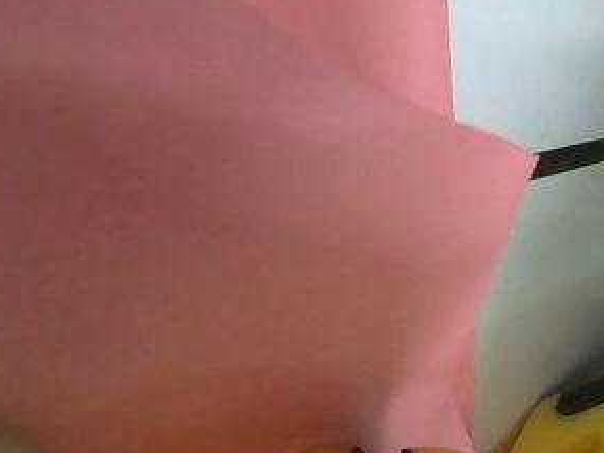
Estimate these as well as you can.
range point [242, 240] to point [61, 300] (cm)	1.7
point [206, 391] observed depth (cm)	7.9
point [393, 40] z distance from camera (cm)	8.5
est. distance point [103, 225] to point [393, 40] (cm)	3.6
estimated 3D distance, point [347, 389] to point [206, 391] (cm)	2.0
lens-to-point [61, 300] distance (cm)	6.6
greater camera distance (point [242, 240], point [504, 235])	point [504, 235]
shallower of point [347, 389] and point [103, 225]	point [103, 225]
